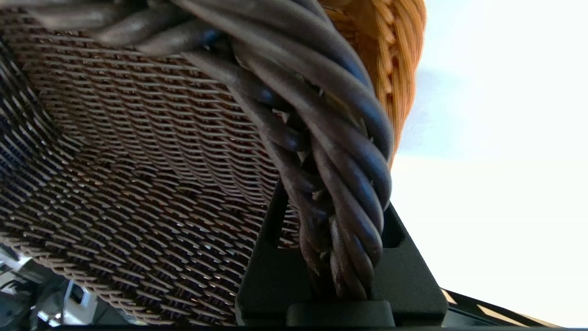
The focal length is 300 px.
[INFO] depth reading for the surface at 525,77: 224 millimeters
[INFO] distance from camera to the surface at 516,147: 255 millimeters
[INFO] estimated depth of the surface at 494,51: 222 millimeters
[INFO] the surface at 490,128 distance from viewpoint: 254 millimeters
